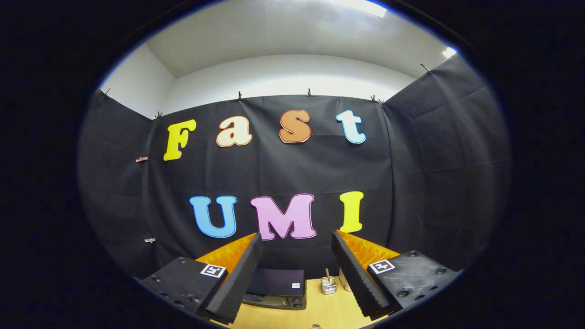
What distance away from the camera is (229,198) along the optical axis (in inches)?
30.89

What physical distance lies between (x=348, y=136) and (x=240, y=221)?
910 mm

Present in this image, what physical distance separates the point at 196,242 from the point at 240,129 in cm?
95.6

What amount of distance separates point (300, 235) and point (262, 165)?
0.515m

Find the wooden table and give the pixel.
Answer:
(319, 311)

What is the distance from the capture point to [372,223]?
2.642 feet

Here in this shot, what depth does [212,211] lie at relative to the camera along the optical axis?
2.490 ft

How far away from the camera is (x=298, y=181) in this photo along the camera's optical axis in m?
0.834

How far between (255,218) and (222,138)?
1.993 feet

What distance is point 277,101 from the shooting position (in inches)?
36.25

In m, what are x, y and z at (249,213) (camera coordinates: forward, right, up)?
(0.777, -0.272, -0.309)

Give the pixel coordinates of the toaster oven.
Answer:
(274, 288)

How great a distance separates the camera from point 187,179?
784 mm

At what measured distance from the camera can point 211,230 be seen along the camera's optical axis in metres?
0.726

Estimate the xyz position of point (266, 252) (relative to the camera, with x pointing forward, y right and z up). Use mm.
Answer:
(726, -183, -591)

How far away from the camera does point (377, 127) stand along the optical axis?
0.941 meters
